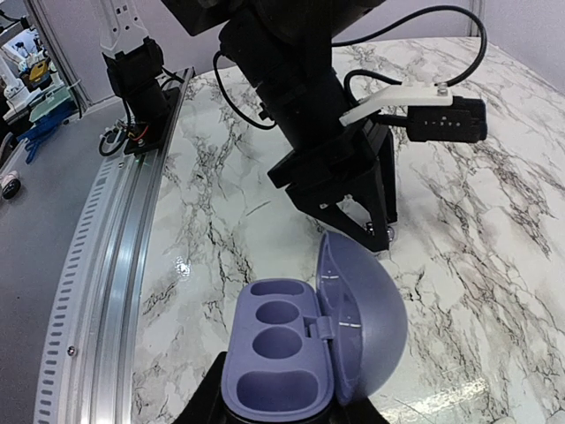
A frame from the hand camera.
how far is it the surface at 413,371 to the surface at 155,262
approx. 24.7cm

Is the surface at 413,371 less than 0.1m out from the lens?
no

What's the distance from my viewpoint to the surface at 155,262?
approx. 28.4cm

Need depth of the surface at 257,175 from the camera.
approx. 33.9cm

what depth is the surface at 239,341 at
approx. 7.7cm

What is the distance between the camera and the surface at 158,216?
approx. 32.6cm

